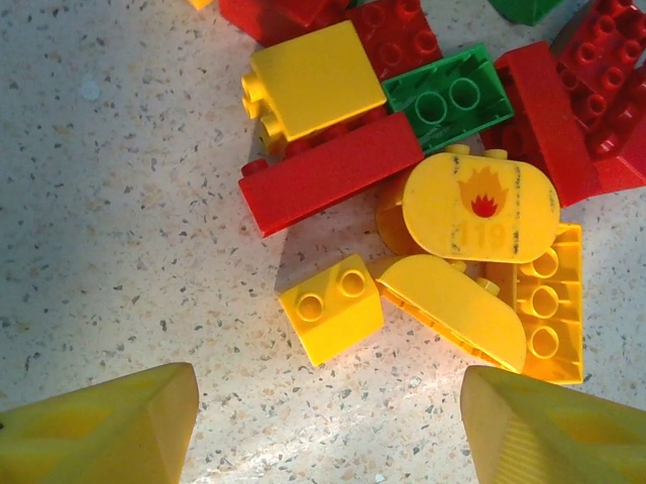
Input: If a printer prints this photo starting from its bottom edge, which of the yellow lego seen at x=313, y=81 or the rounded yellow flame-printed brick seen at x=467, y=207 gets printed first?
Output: the rounded yellow flame-printed brick
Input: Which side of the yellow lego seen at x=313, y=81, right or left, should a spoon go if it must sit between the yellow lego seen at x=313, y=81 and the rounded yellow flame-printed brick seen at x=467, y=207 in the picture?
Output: right
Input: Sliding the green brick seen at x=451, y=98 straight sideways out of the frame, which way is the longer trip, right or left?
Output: left
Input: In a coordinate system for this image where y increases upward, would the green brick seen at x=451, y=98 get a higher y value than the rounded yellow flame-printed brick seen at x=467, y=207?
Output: yes
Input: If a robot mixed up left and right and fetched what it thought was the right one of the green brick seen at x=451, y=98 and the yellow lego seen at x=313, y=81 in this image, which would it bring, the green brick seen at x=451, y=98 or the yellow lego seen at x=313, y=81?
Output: the yellow lego
